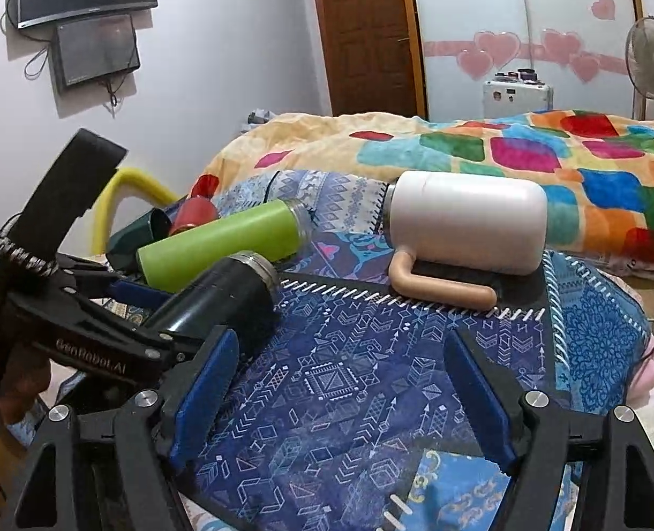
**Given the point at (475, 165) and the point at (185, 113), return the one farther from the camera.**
point at (185, 113)

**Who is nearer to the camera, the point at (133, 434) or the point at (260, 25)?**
point at (133, 434)

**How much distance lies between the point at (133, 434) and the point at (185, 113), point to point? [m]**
1.78

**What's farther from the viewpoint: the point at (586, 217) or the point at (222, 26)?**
point at (222, 26)

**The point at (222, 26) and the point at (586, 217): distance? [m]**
2.06

